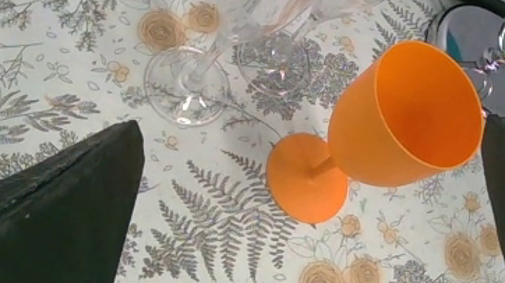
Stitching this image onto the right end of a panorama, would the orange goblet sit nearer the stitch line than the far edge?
No
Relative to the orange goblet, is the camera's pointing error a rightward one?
No
